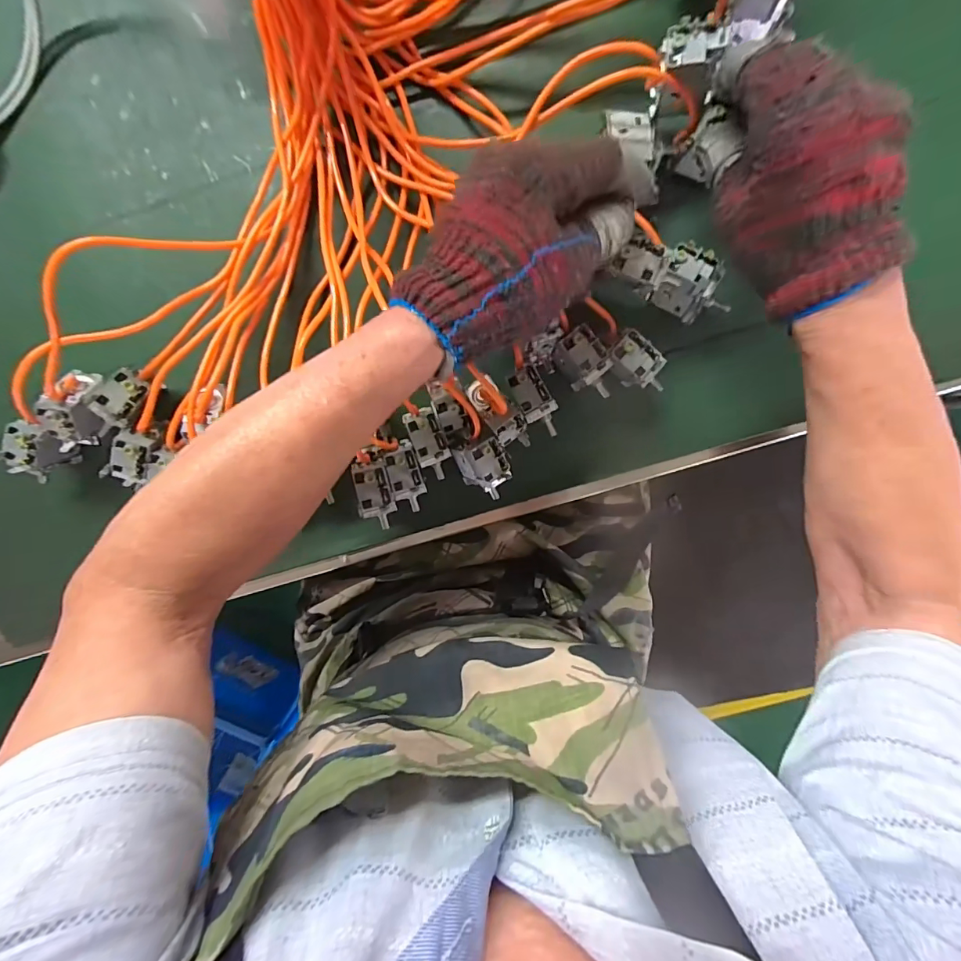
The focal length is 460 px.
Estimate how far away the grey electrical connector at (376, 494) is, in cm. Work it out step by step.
Edge pixels: (372, 461), (384, 530)
Actual span ≈ 5.1 cm
Apparent span = √((384 - 372)² + (530 - 461)²) = 70 px
Depth = focal length × actual span / apparent span = 460 × 5.1 / 70 = 33.5 cm
